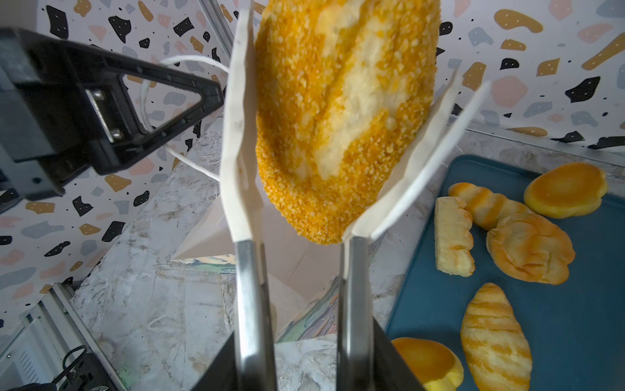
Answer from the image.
Operator: Find the distance between point x=169, y=360 and the camera. Report lengths in centimetres. A rough figure will do.
Robot: 39 cm
Operator: Please tell me the depth of the crumbed loaf near x=338, y=118 as seen from the camera. Report lengths in centimetres. A rough figure will do.
Robot: 9 cm
Operator: I'd like the distance from the camera to point x=278, y=109. Report lengths in centimetres. A rough figure will do.
Robot: 10 cm
Operator: Find the depth of point x=109, y=80. Report lengths in centimetres. A rough figure will do.
Robot: 13 cm
Operator: So how far away from us is point x=88, y=75 in this picture? Report lengths in centimetres. A rough figure will do.
Robot: 12 cm
Operator: Quick one: depth of point x=121, y=256? Report lengths in centimetres. A rough figure will do.
Robot: 51 cm
